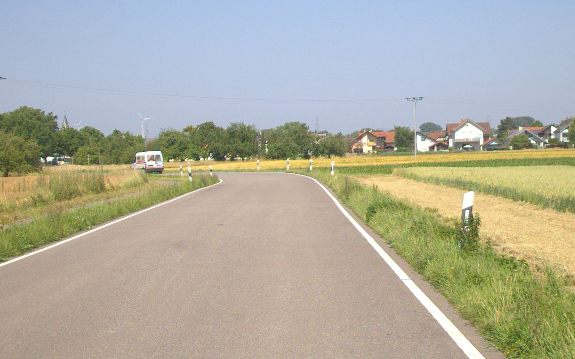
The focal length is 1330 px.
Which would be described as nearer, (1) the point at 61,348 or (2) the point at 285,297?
(1) the point at 61,348

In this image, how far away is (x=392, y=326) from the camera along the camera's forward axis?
1157cm

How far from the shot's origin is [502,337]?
10.5m

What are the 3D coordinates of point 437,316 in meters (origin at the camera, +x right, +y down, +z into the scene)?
(1.39, 1.26, 12.32)

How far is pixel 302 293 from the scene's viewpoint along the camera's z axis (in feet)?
46.6

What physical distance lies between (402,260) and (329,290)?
4123mm

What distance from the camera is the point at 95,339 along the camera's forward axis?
35.8ft

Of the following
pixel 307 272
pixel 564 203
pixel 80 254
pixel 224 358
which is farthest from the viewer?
pixel 564 203

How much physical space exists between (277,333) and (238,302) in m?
2.31

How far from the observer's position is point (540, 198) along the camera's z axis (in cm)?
4508

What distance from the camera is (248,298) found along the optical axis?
1363 centimetres

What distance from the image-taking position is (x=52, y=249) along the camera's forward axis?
73.7 feet

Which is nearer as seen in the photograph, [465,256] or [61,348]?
[61,348]

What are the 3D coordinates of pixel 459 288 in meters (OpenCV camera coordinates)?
(1.80, 1.13, 13.89)

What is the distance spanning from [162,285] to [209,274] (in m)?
1.04

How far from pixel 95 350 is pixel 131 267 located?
7808 mm

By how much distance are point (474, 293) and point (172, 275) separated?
451 centimetres

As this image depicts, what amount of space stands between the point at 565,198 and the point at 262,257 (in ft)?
77.9

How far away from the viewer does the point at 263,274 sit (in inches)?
640

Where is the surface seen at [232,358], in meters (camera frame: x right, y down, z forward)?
(-0.41, 1.31, 9.79)

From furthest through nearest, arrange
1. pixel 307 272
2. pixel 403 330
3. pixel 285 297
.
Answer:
pixel 307 272 → pixel 285 297 → pixel 403 330

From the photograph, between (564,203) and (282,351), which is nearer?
(282,351)

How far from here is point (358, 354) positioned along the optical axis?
992 centimetres
